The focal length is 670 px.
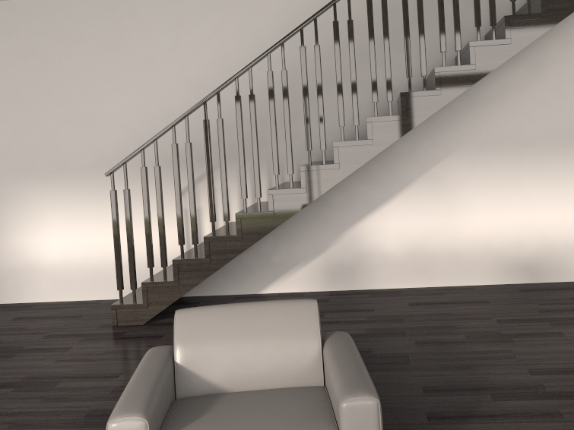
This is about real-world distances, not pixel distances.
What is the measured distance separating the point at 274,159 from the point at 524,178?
2.38m

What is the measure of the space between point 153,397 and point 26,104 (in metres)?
4.97

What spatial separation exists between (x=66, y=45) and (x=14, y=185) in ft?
4.88

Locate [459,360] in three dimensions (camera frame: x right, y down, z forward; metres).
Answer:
(1.08, 0.91, 4.25)

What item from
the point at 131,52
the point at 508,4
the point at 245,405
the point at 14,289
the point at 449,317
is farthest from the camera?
the point at 14,289

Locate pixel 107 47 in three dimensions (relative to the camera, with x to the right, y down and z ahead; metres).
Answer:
(-1.74, -1.63, 6.50)

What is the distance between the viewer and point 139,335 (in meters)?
5.39

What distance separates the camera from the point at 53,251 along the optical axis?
6.81 metres

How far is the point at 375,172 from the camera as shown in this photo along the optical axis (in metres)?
6.27

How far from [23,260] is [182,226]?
222 centimetres

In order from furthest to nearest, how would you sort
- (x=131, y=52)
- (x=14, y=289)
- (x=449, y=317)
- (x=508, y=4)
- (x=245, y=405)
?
(x=14, y=289)
(x=131, y=52)
(x=508, y=4)
(x=449, y=317)
(x=245, y=405)

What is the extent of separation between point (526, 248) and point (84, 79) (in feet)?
14.8

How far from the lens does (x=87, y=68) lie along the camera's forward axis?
21.5 feet

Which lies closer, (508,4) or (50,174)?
(508,4)

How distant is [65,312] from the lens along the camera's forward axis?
6.35m

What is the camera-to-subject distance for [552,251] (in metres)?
6.13

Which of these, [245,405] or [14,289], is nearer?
[245,405]

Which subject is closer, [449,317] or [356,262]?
[449,317]

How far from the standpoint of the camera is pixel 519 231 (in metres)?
6.15

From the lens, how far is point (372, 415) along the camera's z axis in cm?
237

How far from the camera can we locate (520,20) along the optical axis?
501cm

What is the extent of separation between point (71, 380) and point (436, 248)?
134 inches

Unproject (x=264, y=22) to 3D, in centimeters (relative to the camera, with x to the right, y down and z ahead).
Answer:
(-22, -182, 626)
